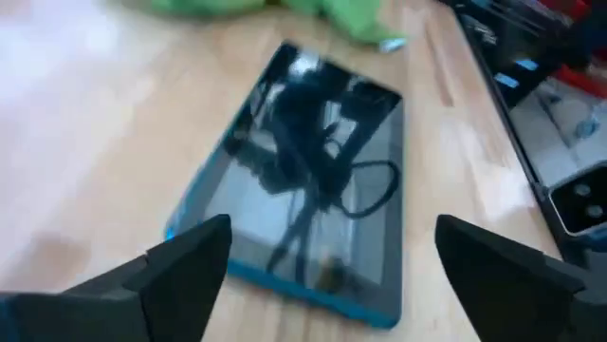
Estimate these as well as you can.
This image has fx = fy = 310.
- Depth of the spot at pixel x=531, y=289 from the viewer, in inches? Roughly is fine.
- Approx. 3 inches.
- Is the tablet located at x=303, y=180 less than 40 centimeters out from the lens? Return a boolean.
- True
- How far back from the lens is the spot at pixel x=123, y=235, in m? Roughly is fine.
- Approx. 0.13 meters.
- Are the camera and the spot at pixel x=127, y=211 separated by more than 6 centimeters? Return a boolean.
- True
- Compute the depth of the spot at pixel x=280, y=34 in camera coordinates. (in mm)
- Approx. 266 millimeters.
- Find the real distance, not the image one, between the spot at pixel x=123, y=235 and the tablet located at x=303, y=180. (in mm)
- Approx. 91 millimeters.
